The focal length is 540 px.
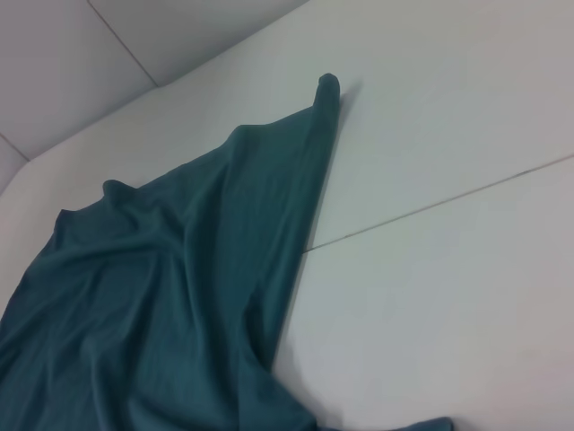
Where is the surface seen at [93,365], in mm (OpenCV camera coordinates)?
(-171, 126, 472)

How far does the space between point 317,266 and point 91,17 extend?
2.514 ft

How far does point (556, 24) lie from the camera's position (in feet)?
1.555

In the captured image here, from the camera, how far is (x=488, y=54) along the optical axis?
49.9 cm

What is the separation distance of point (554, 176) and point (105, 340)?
39.8 centimetres

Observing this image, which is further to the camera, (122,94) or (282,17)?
(122,94)

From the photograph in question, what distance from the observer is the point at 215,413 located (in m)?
0.366

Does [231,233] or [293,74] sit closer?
[231,233]

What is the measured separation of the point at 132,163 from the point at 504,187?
1.972 feet

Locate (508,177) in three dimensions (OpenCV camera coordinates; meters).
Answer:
(0.150, -0.028, 0.379)

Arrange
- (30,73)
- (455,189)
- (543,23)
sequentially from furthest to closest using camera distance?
(30,73), (543,23), (455,189)

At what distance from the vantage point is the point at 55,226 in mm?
788

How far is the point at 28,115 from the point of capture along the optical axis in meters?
1.116

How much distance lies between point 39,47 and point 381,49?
2.289 ft

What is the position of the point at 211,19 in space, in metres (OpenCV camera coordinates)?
(-0.140, -0.345, 0.949)

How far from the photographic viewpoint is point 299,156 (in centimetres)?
54.2

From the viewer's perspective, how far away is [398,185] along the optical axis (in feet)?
1.439

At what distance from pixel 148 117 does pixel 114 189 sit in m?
0.275

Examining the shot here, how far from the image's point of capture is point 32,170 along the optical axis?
1129 mm

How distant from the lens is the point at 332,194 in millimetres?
482

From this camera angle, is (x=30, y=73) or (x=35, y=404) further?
(x=30, y=73)

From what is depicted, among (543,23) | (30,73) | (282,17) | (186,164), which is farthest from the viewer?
(30,73)

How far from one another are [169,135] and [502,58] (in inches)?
19.98
